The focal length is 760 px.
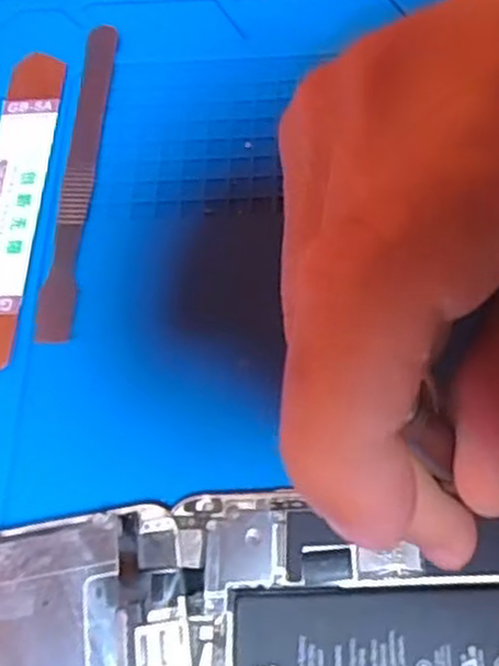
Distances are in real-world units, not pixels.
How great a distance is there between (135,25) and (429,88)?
19.7cm

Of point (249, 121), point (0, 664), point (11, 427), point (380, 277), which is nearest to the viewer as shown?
point (380, 277)

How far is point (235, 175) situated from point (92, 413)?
8.8cm

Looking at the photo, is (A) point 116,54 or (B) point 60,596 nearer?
(B) point 60,596

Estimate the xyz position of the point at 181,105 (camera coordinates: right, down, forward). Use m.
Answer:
(-0.024, -0.081, 0.267)

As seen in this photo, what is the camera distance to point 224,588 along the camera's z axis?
205 millimetres

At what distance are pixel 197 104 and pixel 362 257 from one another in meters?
0.187

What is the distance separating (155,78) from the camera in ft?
0.894

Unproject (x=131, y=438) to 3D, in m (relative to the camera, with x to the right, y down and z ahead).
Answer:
(-0.033, 0.029, 0.229)

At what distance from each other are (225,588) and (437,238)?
13.7 centimetres

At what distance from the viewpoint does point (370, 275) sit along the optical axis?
0.095 metres

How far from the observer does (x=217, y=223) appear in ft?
0.812

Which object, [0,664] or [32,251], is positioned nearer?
[0,664]

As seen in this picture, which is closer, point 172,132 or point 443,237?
point 443,237

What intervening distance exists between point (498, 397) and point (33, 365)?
15.3 centimetres

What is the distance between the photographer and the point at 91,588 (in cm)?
20.6

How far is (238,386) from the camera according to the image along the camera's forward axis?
229 millimetres

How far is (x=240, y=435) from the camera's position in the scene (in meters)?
0.223

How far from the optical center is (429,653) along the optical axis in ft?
0.635

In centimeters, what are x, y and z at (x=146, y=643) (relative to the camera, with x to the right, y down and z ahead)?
(-2.3, 7.3, 19.7)

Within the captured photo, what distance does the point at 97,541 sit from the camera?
21.0 centimetres

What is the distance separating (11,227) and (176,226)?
0.052 metres

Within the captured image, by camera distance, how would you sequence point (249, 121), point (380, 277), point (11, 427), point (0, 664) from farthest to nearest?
point (249, 121), point (11, 427), point (0, 664), point (380, 277)
